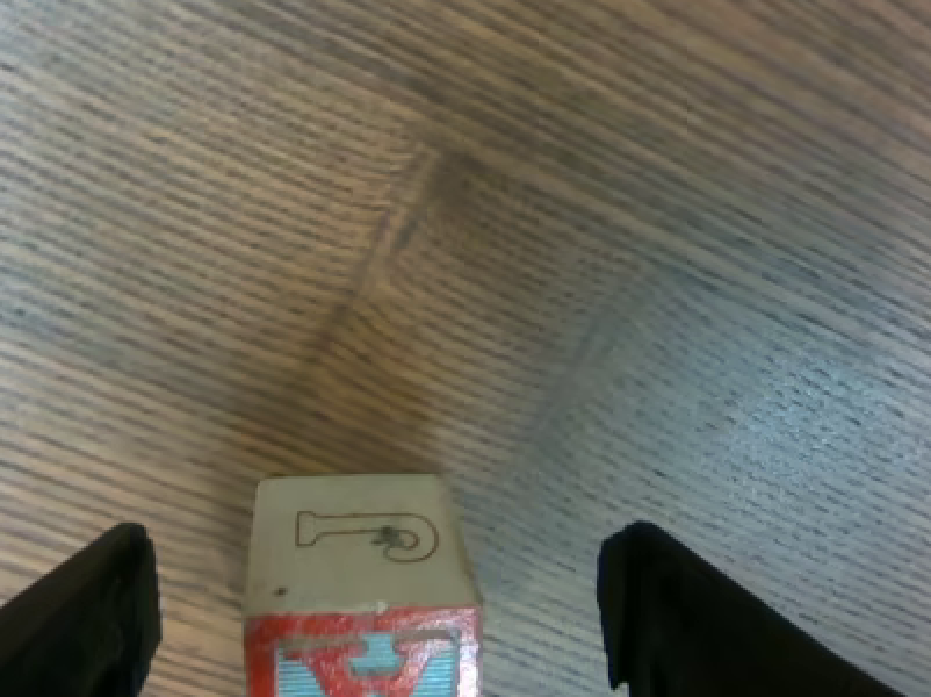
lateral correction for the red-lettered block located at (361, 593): Left 0.3 cm
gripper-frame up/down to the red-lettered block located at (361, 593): Down 0.1 cm
